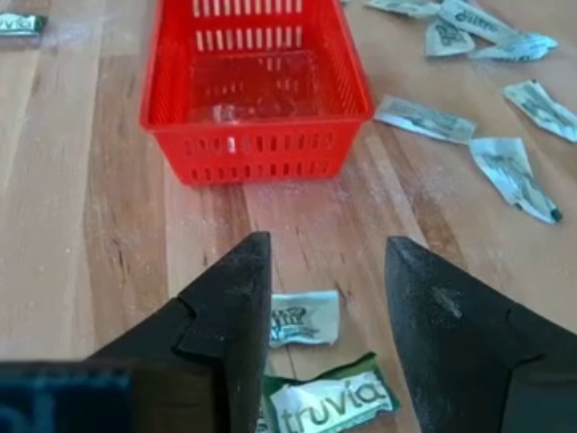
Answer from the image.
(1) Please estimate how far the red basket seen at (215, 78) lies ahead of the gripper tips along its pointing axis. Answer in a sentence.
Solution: The gripper's remaining advance to be level with the red basket seen at (215, 78) is 26 cm.
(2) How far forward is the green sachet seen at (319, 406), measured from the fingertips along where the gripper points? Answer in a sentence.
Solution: The remaining forward travel before the fingers are even with the green sachet seen at (319, 406) is 6 cm.
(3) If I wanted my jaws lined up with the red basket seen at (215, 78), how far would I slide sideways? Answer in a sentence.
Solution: Seen from the wrist camera, the red basket seen at (215, 78) is offset from the fingertips by 6 cm left.
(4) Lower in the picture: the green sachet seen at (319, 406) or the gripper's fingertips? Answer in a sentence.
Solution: In the picture, the green sachet seen at (319, 406) appears lower than the gripper's fingertips.
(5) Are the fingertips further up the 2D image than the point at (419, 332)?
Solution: Yes.
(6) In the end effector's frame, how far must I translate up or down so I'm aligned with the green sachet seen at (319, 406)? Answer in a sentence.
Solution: The up/down move of the end effector in its own frame that lines it up with the green sachet seen at (319, 406) is 10 cm down.
